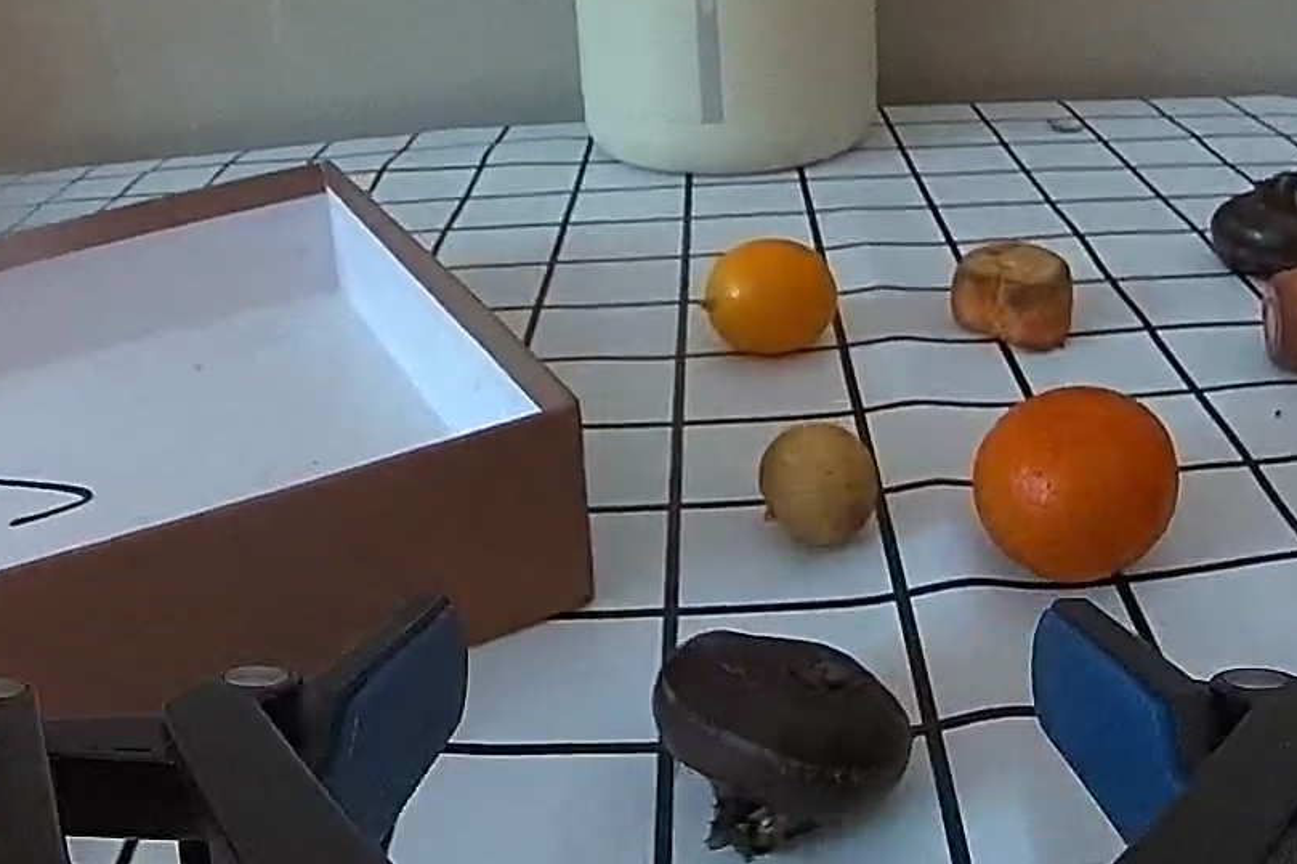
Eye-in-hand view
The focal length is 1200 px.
Question: Give me the range from the camera to the brown box. I need it in m. Roughly is fine. Just the number.
Answer: 0.30

Question: I'm about to grab the dark purple fruit at (792, 731). How wide is it in m? Roughly is fine. Just the number.
Answer: 0.03

Question: What depth would a depth sensor at the camera report for the dark purple fruit at (792, 731) in m? Roughly is fine. Just the number.
Answer: 0.17

